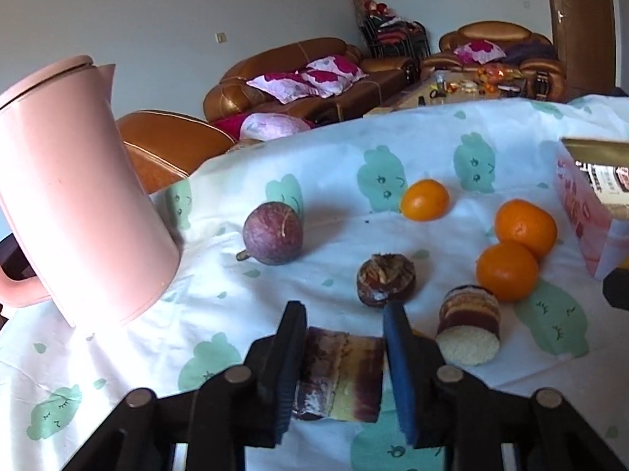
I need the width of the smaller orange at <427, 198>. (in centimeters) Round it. Roughly 4 cm
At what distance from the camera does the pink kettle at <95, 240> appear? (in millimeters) Roughly 205 mm
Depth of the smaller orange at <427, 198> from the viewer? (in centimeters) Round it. Roughly 26 cm
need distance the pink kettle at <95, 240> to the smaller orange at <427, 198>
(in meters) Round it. Roughly 0.27 m
